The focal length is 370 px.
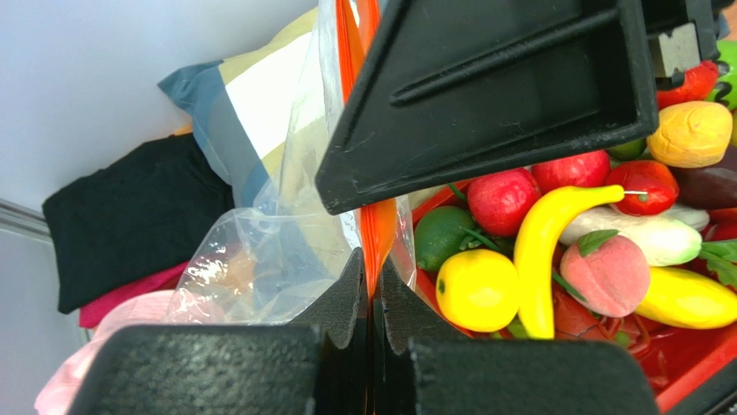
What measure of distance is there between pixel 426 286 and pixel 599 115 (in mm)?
336

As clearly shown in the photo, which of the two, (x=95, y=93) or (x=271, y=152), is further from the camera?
(x=95, y=93)

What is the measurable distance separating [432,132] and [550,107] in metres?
0.028

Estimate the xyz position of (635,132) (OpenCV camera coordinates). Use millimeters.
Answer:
(52, -16, 73)

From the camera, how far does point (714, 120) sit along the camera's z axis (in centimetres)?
32.3

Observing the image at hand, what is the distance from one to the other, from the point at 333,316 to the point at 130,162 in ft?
2.067

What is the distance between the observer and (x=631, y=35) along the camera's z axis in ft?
0.224

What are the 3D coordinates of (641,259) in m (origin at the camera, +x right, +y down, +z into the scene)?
(0.239, 0.043, 0.331)

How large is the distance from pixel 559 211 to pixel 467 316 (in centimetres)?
13.2

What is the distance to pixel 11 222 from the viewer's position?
1.931 ft

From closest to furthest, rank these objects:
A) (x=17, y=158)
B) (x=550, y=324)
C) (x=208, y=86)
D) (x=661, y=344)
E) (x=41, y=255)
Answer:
(x=550, y=324) < (x=661, y=344) < (x=208, y=86) < (x=17, y=158) < (x=41, y=255)

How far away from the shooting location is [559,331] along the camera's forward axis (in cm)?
35.1

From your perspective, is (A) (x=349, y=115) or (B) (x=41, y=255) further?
(B) (x=41, y=255)

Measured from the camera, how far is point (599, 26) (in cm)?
7.3

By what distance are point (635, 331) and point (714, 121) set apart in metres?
0.204

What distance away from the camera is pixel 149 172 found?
1.830 ft

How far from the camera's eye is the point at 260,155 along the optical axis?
424 millimetres

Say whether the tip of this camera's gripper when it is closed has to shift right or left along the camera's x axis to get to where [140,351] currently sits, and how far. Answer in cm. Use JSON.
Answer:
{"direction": "left", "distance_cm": 1.9}

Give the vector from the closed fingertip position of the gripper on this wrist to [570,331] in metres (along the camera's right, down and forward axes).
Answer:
(0.184, 0.093, 0.197)

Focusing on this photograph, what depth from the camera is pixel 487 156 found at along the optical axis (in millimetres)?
92

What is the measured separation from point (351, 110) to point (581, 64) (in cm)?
5.4

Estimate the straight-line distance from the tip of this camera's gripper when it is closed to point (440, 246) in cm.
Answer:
25.0

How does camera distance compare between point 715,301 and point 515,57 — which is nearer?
point 515,57

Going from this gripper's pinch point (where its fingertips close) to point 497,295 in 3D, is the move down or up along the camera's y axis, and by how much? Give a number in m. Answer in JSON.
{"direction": "down", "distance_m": 0.057}

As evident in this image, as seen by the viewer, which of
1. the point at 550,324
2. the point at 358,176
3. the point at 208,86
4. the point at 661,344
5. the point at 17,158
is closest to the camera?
the point at 358,176

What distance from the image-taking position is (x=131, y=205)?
0.547 metres

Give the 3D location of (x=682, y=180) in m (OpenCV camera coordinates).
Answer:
(0.314, -0.032, 0.377)
